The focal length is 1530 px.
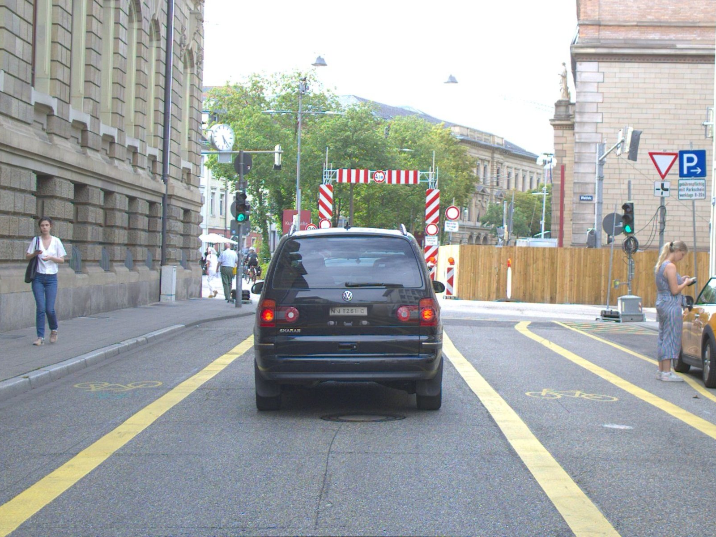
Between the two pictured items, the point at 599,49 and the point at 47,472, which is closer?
the point at 47,472

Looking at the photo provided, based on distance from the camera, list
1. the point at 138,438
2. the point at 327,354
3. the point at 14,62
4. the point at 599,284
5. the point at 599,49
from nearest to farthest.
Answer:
1. the point at 138,438
2. the point at 327,354
3. the point at 14,62
4. the point at 599,284
5. the point at 599,49

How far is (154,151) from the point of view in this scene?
38.3 m

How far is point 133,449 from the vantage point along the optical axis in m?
12.0

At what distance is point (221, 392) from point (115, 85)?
19154 mm

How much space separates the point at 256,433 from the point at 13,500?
11.8ft

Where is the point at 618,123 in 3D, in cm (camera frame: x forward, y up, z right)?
(5924, 554, 1005)

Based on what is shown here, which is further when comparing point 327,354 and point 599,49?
point 599,49

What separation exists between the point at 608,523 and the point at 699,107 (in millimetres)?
51840

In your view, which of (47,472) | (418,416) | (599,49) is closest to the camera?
(47,472)

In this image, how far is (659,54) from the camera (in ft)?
193

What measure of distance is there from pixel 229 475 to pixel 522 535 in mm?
2715

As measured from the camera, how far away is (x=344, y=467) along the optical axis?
35.7ft

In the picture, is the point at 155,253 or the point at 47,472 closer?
the point at 47,472

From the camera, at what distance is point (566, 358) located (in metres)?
23.3

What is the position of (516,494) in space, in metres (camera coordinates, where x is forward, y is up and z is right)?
(9.85, -1.44, 1.02)

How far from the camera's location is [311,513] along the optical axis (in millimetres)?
9117

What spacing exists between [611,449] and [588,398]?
14.4ft

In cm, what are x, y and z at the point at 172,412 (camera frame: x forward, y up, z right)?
(1465, -137, -178)

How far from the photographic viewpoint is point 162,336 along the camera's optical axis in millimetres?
26682

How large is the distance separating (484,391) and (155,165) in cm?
2262

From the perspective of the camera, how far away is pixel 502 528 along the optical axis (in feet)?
28.6

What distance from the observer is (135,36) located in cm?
3515
